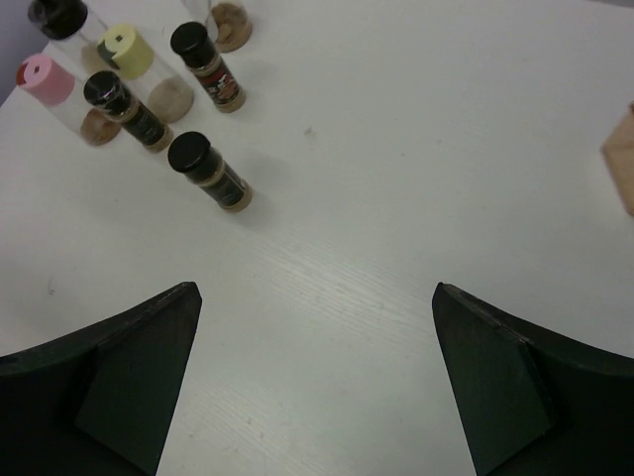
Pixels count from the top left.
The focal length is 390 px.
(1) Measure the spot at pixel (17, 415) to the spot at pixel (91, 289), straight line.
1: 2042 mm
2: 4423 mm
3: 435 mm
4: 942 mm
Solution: 3
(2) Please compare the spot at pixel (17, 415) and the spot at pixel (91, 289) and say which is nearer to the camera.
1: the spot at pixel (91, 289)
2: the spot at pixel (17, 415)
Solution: 2
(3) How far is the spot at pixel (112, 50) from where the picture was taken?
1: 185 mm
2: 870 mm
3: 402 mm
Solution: 3
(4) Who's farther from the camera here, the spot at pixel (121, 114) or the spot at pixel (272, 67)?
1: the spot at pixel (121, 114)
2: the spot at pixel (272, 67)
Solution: 2
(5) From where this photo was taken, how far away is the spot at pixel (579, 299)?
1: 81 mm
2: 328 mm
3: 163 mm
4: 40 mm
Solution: 2
